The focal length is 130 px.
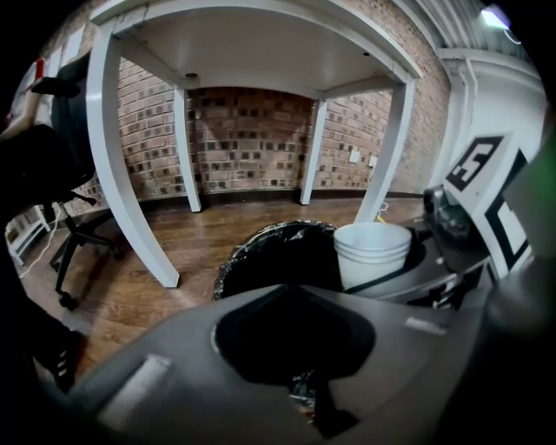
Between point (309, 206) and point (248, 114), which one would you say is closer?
point (248, 114)

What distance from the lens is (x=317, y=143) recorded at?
66.4 centimetres

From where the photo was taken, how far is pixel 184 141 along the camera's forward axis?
18.22 inches

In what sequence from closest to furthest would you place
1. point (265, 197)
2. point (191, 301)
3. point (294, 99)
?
point (191, 301) → point (294, 99) → point (265, 197)

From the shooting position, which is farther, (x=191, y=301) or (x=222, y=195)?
(x=222, y=195)

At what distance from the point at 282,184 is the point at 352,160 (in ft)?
1.88

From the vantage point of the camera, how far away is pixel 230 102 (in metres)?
0.49

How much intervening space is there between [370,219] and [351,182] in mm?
686

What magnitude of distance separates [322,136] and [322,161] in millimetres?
159

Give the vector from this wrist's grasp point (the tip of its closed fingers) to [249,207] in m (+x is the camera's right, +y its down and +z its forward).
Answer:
(-0.213, -0.129, 0.671)

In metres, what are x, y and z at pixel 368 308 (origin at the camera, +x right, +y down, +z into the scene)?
(0.044, 0.046, 0.053)

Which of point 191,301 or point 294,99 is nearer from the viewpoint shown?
point 191,301

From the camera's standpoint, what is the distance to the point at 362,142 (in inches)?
32.00

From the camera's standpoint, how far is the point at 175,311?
27.1 centimetres

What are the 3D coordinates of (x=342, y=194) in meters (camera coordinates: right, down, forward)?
(0.495, -0.213, 1.028)

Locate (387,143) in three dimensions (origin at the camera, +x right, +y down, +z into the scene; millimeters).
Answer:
(313, -230, 301)

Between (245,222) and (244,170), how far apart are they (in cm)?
30.5

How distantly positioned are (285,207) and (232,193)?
0.34 m

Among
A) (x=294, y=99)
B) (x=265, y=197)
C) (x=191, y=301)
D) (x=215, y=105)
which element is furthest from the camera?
(x=265, y=197)

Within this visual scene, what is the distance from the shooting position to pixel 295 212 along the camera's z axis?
792 millimetres

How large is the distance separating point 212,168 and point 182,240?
41.1cm

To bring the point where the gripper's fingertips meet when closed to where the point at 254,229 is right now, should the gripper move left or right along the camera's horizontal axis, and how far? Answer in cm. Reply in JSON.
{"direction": "left", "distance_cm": 14.9}

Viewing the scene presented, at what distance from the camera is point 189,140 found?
52.6 centimetres

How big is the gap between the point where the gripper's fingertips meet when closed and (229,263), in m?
0.09

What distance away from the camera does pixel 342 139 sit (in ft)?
2.51

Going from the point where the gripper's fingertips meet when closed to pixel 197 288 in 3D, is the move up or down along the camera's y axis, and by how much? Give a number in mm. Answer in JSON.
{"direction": "down", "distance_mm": 168}

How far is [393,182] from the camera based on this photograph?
1178 mm
